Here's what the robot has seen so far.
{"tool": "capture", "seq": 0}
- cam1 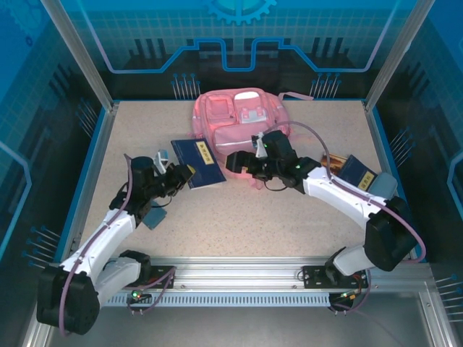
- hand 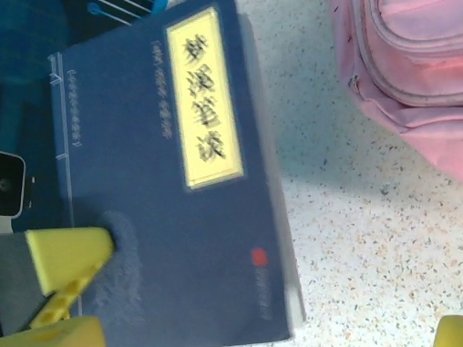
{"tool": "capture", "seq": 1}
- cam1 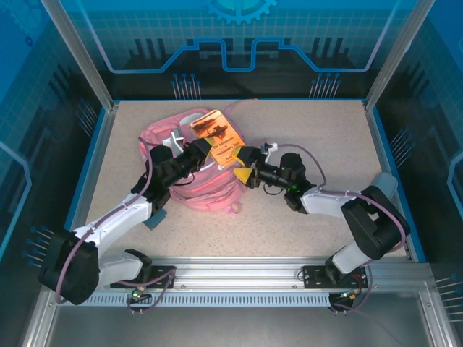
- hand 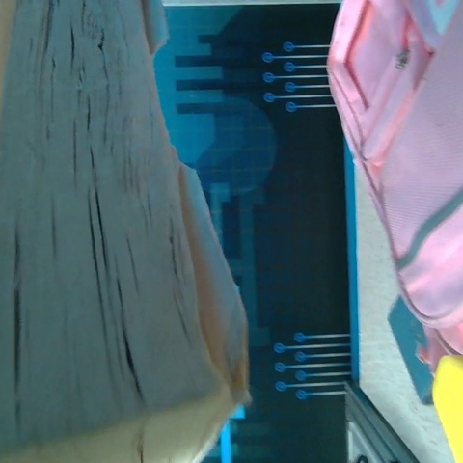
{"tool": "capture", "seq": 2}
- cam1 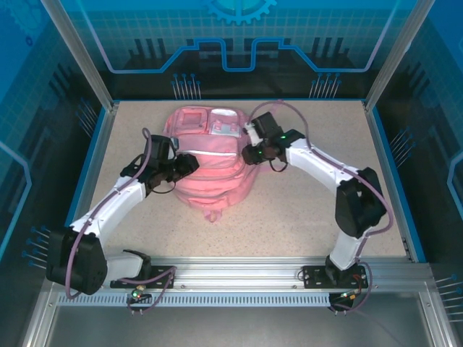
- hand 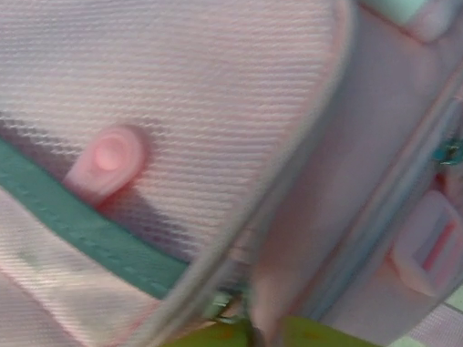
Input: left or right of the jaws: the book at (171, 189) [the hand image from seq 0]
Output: I'm going with left.
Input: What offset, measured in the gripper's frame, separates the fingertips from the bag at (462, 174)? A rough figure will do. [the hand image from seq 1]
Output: 5 in to the right, 0 in up and 5 in forward in the hand's frame.
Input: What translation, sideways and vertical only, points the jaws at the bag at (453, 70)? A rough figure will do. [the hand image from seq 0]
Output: That's 4 in to the right and 2 in up.
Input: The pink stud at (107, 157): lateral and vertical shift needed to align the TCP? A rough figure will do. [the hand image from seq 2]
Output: Roughly 1 in to the left and 2 in up.
